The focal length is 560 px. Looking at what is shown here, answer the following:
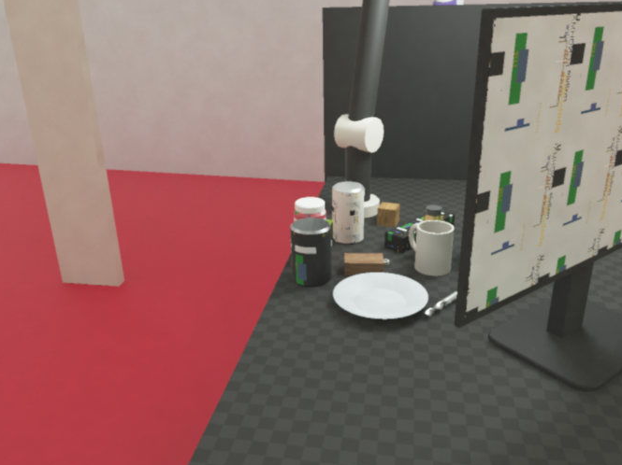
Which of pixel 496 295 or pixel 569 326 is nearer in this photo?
pixel 496 295

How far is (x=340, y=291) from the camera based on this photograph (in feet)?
3.163

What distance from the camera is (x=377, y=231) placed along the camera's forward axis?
49.20 inches

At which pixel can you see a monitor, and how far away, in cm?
[570, 174], 68.2 cm

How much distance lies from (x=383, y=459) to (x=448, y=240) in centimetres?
49.0

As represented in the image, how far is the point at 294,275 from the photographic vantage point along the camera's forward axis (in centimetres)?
102.0

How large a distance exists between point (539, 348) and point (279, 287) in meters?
0.445

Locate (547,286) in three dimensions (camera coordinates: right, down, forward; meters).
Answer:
(0.423, 0.096, 0.998)

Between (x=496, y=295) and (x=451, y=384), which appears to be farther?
(x=451, y=384)

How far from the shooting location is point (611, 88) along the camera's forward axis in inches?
26.69

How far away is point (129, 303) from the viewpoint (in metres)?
2.744

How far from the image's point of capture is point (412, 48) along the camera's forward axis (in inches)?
57.85

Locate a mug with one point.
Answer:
(432, 246)

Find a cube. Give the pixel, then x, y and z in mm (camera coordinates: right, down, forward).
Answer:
(388, 214), at (176, -41, 1261)

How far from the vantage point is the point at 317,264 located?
39.07 inches

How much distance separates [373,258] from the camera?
3.476 ft

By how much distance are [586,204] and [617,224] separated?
4.34 inches

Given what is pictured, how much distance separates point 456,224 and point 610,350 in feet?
1.711

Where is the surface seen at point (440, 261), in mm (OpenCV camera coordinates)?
(239, 55, 1033)
